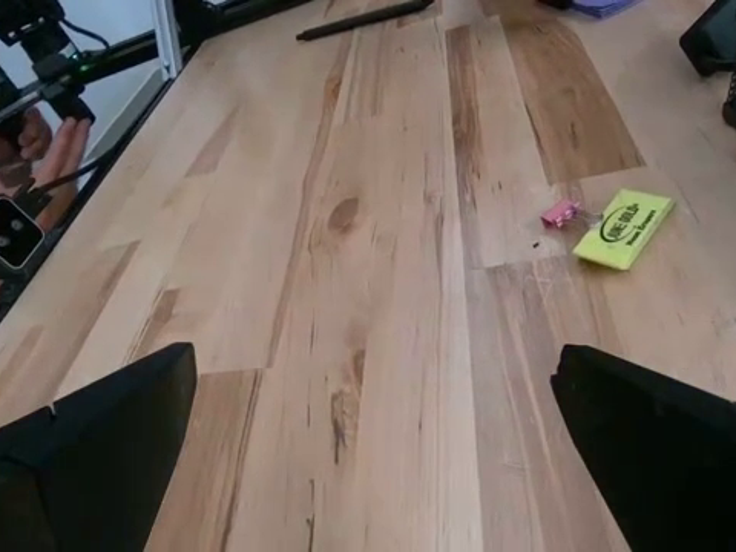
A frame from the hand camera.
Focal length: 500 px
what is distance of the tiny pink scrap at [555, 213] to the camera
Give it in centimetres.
23.6 centimetres
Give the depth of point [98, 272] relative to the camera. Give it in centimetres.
33.2 centimetres
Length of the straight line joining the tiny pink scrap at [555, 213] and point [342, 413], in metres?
0.133 metres
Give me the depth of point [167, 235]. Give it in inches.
13.2 inches
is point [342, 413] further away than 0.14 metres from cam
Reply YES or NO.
YES
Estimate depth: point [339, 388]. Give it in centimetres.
20.9 centimetres
